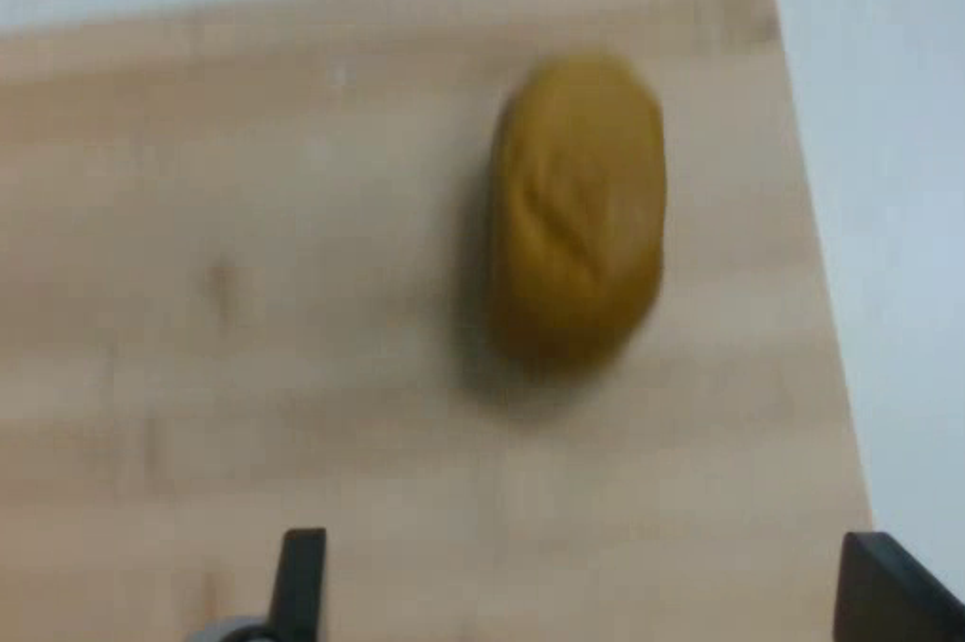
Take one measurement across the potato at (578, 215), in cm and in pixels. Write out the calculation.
True span ≈ 5.1 cm
Edges: (486, 213), (664, 218)
Span in the image = √((664 − 486)² + (218 − 213)²) = 178 px
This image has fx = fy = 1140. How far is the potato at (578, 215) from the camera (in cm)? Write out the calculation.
Depth = focal length × true span ÷ span in the image = 1140 × 5.1 ÷ 178 = 32.7 cm
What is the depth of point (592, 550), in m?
0.347
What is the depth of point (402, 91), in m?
0.388
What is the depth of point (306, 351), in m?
0.371
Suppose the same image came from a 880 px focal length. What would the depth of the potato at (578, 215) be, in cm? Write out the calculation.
Depth = focal length × true span ÷ span in the image = 880 × 5.1 ÷ 178 = 25.2 cm
